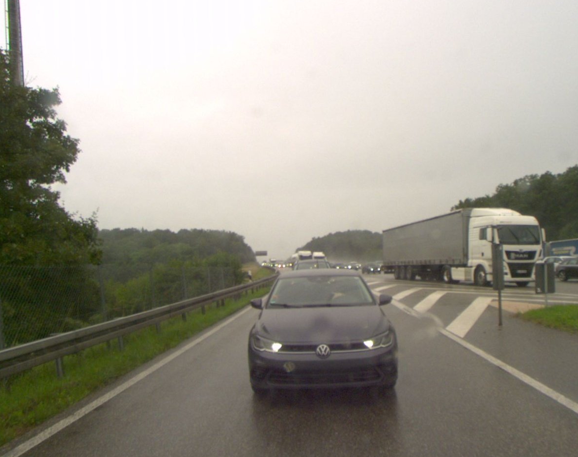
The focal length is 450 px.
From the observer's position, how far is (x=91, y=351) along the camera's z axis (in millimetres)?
6759

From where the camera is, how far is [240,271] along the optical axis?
2282cm

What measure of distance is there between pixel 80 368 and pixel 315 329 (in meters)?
4.80

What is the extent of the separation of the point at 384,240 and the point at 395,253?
9.01 feet

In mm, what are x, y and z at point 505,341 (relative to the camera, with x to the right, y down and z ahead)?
(4092, 2137, 8090)

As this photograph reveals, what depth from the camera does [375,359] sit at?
16.4 ft

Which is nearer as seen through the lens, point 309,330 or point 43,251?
point 309,330

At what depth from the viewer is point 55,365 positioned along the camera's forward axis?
19.2 ft

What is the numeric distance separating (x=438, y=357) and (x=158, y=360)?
510 centimetres

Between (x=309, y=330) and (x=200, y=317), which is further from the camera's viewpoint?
(x=200, y=317)

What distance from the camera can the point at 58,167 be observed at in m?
11.8

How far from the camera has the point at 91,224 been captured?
1023cm

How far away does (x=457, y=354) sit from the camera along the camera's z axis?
744 centimetres

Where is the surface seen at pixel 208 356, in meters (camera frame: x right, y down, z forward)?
(-1.51, 2.45, 8.44)

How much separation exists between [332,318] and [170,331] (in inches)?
279

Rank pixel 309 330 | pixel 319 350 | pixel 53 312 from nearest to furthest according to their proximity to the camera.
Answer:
pixel 319 350 < pixel 309 330 < pixel 53 312

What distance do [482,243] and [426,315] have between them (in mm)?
11037

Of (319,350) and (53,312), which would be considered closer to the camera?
(319,350)

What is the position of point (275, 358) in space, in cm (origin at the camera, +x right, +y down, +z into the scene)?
(-13, 138, 463)

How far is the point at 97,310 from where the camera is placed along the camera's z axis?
31.7ft

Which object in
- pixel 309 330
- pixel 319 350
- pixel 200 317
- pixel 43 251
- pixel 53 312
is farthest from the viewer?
pixel 200 317

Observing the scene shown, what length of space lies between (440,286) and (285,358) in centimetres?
1965

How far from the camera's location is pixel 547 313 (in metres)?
9.85
